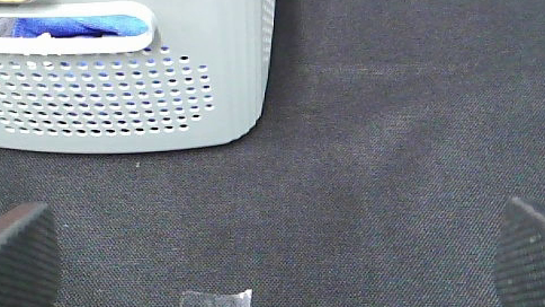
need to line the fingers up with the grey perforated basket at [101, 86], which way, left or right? left
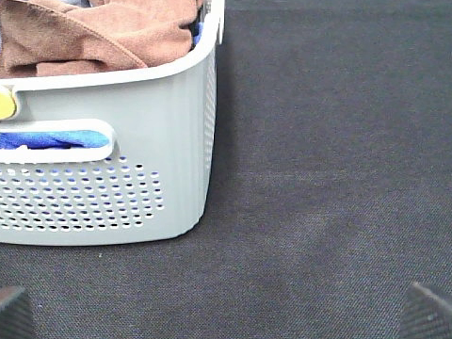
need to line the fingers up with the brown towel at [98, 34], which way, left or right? left
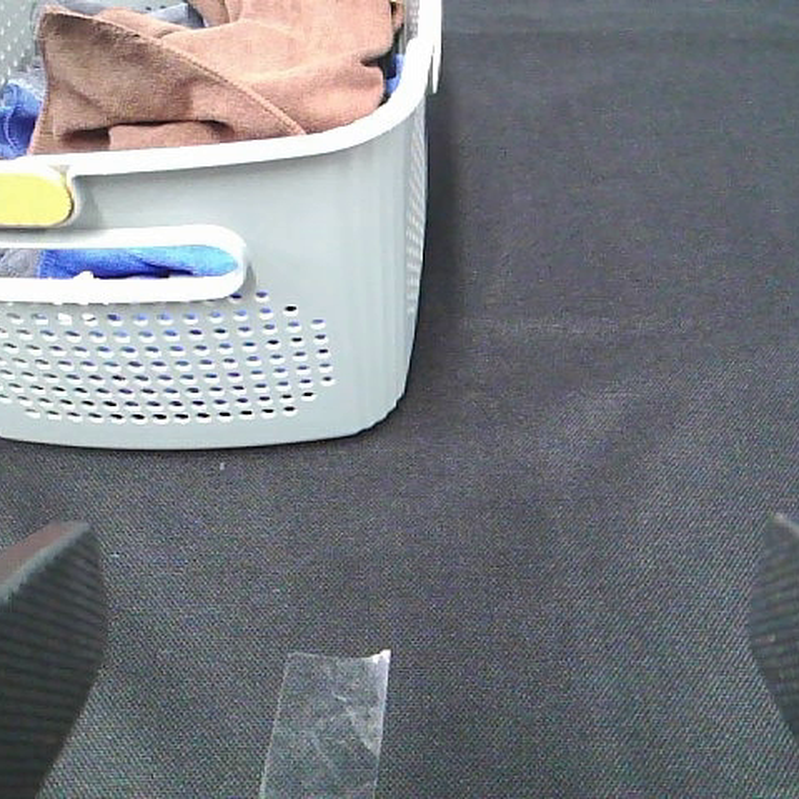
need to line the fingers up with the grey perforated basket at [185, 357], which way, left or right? left
